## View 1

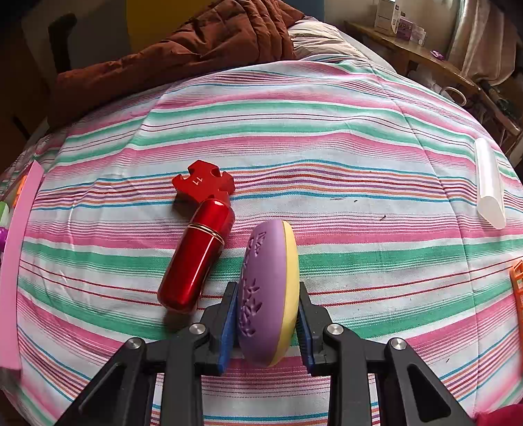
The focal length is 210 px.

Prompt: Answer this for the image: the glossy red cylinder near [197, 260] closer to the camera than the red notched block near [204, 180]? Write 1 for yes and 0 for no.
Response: 1

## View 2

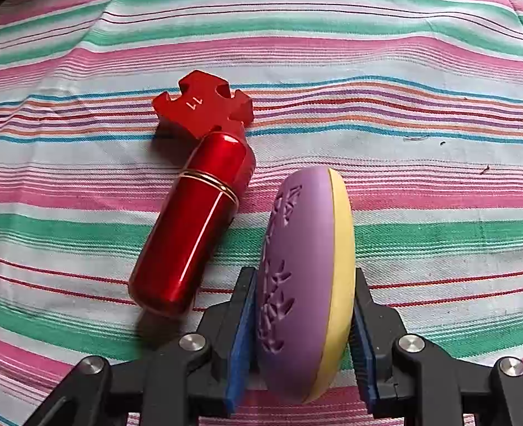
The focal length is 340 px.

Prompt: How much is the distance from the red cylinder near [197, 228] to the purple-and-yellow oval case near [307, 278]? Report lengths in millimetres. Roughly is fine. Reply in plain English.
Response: My estimate is 43 millimeters.

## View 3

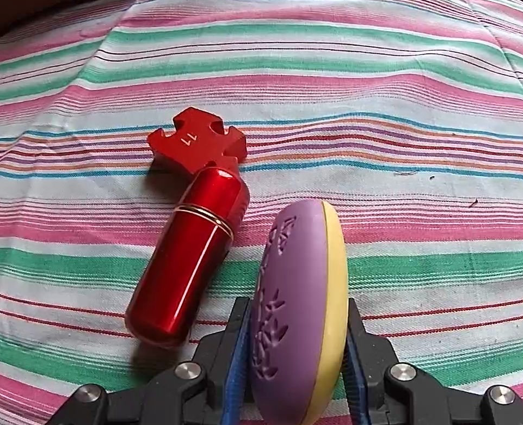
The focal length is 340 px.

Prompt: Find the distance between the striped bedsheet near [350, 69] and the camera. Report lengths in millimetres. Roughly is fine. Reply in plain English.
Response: I'd say 188 millimeters.

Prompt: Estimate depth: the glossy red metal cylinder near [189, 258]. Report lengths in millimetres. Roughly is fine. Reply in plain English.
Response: 112 millimeters.

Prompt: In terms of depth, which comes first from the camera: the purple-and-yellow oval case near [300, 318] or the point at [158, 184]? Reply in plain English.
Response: It looks like the purple-and-yellow oval case near [300, 318] is nearer.

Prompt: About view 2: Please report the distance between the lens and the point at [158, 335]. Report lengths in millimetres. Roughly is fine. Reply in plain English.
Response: The camera is 118 millimeters from the point at [158, 335].

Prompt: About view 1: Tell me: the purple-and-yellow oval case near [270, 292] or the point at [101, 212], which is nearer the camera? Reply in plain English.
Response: The closer one is the purple-and-yellow oval case near [270, 292].

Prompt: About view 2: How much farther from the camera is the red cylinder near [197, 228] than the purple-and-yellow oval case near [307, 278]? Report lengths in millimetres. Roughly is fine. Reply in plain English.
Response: It's 25 millimeters farther away.

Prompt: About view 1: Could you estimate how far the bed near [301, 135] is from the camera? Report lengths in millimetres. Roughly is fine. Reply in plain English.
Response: It's about 189 millimeters away.

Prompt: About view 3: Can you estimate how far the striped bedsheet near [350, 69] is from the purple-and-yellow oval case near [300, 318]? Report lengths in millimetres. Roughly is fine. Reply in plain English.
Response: That's roughly 163 millimeters.

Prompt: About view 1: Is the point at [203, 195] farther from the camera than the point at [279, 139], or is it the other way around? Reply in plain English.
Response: The point at [279, 139] is more distant.

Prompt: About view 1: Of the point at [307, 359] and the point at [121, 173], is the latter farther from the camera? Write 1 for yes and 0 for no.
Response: 1

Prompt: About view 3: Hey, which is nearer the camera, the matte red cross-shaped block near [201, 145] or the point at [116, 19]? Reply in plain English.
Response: Closer: the matte red cross-shaped block near [201, 145]

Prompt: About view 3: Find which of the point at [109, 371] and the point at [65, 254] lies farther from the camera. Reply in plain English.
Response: The point at [65, 254], it's more distant.

